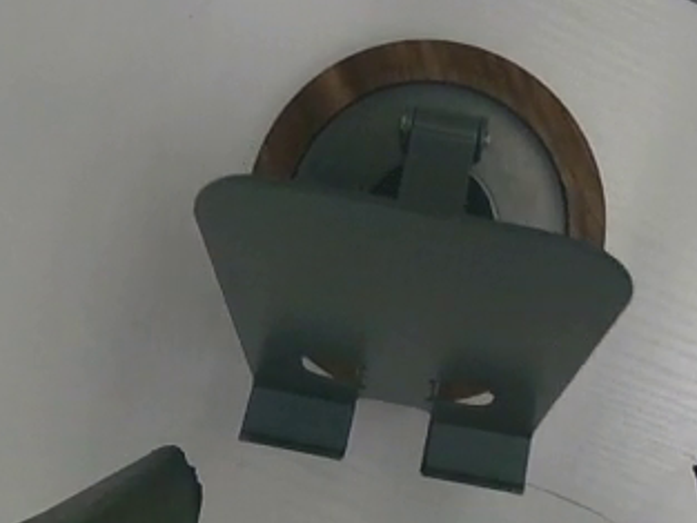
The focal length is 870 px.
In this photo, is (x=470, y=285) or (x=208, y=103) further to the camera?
(x=208, y=103)

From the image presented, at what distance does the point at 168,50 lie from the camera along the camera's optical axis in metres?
0.235

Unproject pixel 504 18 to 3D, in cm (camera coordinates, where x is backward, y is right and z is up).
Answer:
(-22.6, 4.0, 6.2)

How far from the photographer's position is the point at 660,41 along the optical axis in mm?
223

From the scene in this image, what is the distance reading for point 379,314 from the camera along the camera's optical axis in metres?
0.156

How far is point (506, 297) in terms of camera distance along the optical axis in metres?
0.138

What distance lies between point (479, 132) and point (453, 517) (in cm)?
10.4

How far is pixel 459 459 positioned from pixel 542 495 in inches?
1.65

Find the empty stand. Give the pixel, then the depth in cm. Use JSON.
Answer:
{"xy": [408, 294], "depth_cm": 14.5}

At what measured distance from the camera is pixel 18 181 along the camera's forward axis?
24.0 cm

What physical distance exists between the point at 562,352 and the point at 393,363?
0.129ft

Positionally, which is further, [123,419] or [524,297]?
[123,419]

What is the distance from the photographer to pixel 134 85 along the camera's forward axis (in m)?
0.236

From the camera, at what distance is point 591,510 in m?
0.230

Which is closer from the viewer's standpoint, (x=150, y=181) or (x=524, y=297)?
(x=524, y=297)

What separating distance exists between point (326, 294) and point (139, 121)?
0.105 m

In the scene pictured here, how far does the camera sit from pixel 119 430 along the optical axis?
0.790 ft

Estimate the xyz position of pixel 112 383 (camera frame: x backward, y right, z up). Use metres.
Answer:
(-0.240, -0.063, -0.033)
